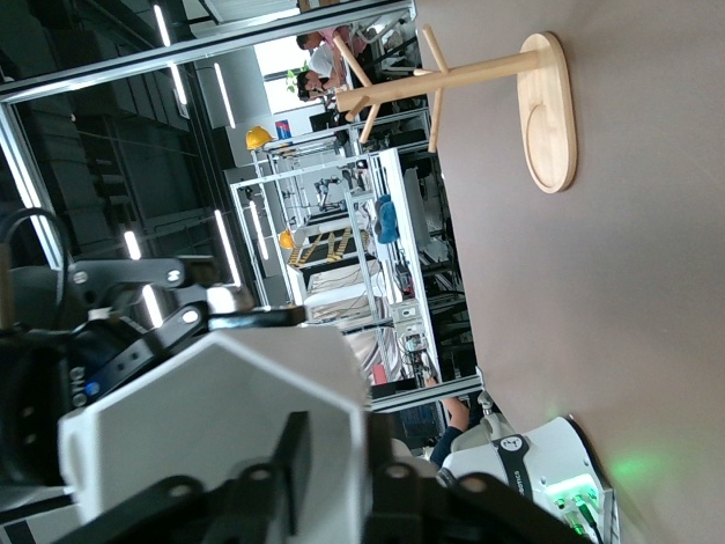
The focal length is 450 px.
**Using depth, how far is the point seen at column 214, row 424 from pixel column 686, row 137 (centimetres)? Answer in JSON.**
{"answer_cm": 46.5}

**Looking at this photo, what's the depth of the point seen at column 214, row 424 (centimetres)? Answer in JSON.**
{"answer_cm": 16.8}

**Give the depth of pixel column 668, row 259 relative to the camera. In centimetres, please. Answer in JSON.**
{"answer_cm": 46.8}

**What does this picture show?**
A sideways view from a robot's wrist camera shows a wooden stand with pegs on a plain brownish tabletop, part of a white robot with a green light, and a workshop with metal frames and people in the background.

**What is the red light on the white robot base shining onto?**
The light is green, not red; it shines onto the tabletop.

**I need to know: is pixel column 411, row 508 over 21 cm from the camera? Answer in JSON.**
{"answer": false}

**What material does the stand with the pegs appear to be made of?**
Light-coloured wood

